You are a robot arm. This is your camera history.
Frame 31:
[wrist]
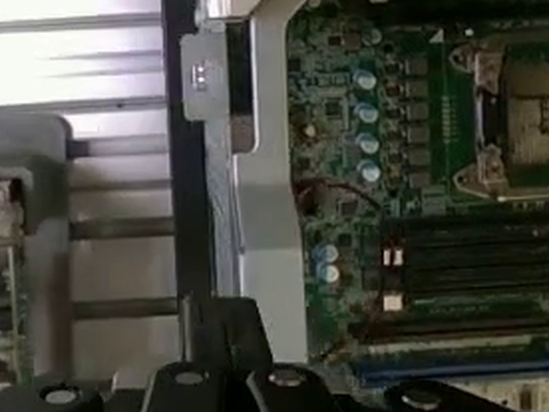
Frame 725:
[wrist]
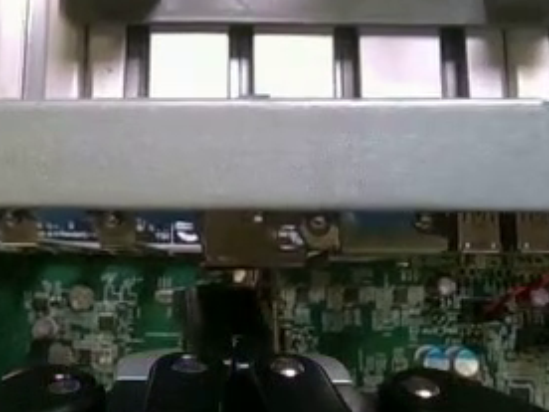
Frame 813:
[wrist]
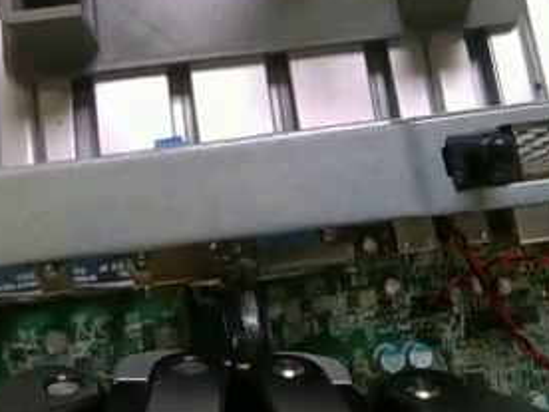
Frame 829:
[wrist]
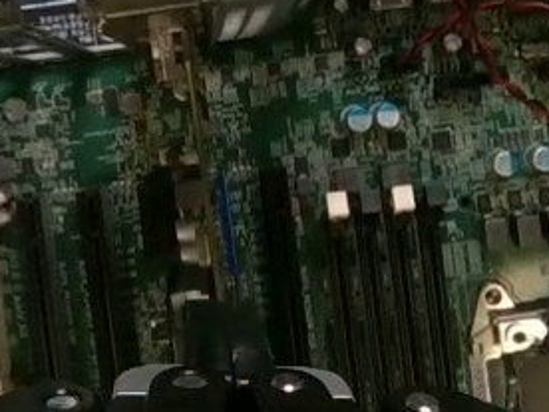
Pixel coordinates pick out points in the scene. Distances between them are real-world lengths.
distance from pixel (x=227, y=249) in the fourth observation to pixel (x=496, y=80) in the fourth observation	0.106 m
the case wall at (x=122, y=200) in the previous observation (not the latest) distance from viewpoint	0.131 m
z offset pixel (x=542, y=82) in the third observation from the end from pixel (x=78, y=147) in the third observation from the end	0.190 m
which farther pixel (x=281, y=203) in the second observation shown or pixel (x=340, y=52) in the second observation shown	pixel (x=340, y=52) in the second observation shown
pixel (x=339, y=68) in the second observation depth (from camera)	0.298 m
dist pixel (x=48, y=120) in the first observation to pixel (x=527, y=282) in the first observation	0.235 m
